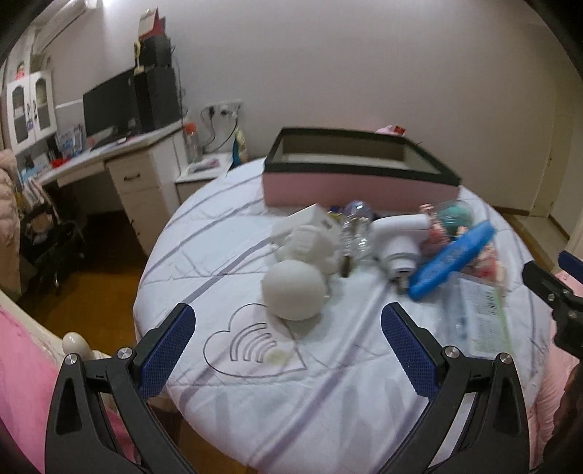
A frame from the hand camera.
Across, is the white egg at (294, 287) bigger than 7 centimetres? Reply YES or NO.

NO

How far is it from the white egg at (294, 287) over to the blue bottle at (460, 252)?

Just about 14.5 centimetres.

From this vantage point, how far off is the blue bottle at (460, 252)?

The blue bottle at (460, 252) sits about 14.9 centimetres away.

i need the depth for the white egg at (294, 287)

About 14.6 centimetres.

